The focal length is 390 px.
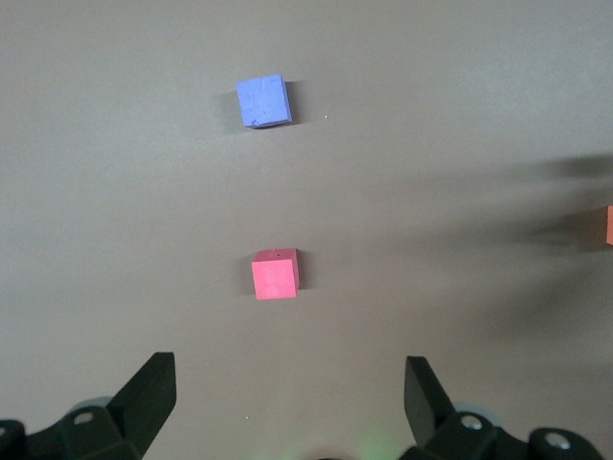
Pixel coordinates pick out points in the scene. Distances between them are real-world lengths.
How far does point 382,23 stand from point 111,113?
16.54 inches

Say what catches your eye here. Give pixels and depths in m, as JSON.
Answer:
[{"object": "pinkish-red cube", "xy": [274, 275], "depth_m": 0.566}, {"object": "purple-blue cube", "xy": [263, 100], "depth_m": 0.518}]

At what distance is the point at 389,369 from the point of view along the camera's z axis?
0.655 m

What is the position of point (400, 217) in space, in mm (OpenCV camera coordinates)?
(145, -19, 600)

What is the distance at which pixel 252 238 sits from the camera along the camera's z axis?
620 millimetres

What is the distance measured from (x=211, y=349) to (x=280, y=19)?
0.529 meters

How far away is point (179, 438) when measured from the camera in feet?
2.321

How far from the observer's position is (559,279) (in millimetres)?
606

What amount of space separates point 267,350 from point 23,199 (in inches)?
18.18

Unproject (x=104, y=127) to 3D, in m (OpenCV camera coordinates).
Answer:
(-0.307, -0.156, 0.596)

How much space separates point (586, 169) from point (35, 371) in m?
0.968

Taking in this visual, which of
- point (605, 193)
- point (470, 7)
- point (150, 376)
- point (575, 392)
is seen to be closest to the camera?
point (150, 376)

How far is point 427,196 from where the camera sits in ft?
1.938

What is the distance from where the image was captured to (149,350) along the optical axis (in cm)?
67.3

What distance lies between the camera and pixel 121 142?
0.599m

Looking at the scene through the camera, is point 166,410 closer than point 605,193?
Yes

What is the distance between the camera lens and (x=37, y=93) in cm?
59.1

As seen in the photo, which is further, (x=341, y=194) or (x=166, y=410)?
(x=341, y=194)
